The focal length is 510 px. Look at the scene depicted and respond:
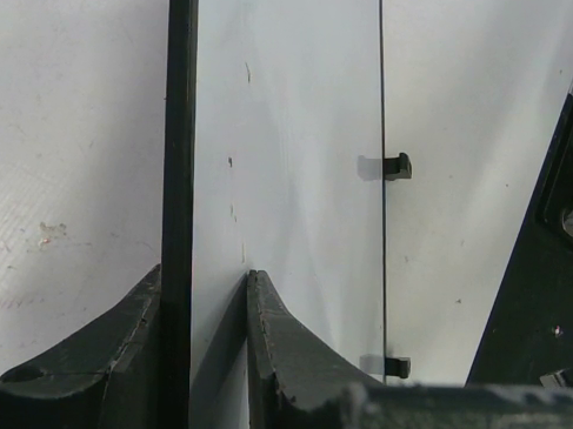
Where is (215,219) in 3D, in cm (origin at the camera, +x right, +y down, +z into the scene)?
(-1.8, 0.1, 12.8)

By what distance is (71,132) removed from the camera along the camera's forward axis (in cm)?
30.3

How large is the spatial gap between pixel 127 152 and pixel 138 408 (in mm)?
255

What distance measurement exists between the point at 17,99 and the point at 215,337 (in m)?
0.241

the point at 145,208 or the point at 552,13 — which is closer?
the point at 145,208

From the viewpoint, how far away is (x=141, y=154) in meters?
0.324

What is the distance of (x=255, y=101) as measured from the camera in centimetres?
16.6

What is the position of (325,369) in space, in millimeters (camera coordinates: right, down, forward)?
(6, 24, 80)

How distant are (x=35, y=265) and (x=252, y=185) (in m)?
0.193

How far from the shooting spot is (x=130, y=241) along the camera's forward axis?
31.5cm

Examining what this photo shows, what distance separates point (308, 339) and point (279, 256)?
8.6 centimetres

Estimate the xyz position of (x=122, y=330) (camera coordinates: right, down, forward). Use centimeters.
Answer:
(-3.1, 2.2, 9.3)

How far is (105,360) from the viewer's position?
0.079 meters

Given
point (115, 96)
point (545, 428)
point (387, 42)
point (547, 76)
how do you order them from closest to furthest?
point (545, 428) → point (115, 96) → point (387, 42) → point (547, 76)

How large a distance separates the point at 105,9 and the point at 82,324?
202 millimetres

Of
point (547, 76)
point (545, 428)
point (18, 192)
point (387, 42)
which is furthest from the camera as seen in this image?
point (547, 76)

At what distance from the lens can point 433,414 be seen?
3.4cm

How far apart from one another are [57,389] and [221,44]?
4.19 inches

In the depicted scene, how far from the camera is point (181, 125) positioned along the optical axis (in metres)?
0.116

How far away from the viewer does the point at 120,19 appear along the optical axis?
32.6 cm

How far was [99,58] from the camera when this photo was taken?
1.037 ft

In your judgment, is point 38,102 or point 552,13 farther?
point 552,13

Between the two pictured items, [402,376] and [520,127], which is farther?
[520,127]
